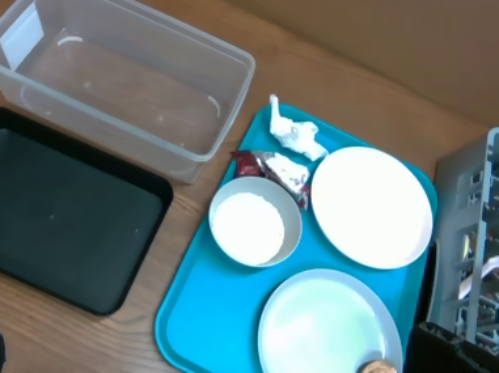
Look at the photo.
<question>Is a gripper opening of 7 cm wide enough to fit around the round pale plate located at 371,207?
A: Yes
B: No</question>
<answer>B</answer>
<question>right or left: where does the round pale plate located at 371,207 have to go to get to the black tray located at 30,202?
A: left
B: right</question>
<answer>A</answer>
